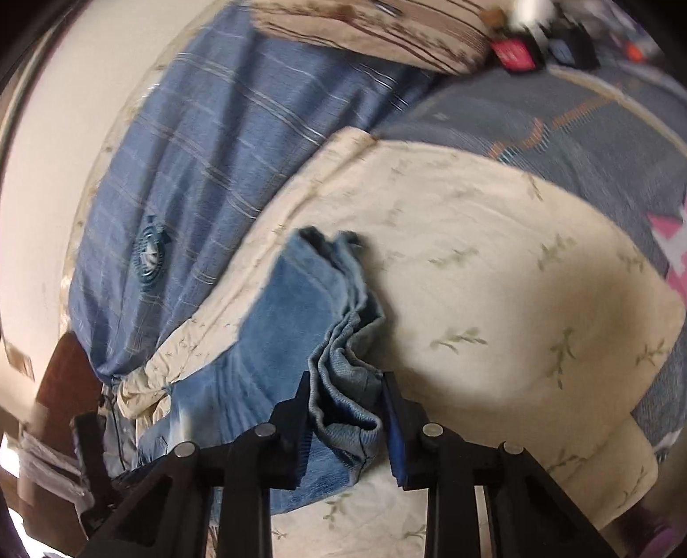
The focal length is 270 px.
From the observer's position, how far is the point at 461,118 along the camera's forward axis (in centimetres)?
20.3

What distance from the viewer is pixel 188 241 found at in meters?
0.45

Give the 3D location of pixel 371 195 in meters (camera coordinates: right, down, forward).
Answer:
(0.024, -0.074, 0.229)

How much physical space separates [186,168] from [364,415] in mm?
514

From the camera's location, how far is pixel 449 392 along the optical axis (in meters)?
0.11

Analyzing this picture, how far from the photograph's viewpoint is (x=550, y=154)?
12.1 cm

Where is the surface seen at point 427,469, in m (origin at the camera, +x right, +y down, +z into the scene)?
(0.023, 0.051, 0.057)

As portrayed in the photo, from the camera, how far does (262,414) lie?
16.8 centimetres

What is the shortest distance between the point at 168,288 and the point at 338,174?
0.44 meters

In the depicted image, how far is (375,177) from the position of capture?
0.24m

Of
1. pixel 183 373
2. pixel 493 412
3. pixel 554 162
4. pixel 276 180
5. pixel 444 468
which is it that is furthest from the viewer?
pixel 183 373

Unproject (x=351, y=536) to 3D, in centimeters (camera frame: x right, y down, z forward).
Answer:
(0.4, 13.2, 9.2)

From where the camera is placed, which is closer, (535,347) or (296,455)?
(296,455)

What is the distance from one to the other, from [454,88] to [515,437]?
0.37m

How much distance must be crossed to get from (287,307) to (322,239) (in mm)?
51

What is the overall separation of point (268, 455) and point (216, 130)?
0.49 meters

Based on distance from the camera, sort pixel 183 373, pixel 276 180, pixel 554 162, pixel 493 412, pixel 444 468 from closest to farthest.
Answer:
pixel 444 468 → pixel 493 412 → pixel 554 162 → pixel 276 180 → pixel 183 373

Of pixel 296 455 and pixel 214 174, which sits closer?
pixel 296 455

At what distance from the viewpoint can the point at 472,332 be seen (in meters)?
0.11

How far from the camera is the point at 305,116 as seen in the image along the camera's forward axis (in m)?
0.36

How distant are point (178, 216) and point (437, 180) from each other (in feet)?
1.54

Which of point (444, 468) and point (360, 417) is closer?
point (444, 468)

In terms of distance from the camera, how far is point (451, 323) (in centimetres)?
12.1
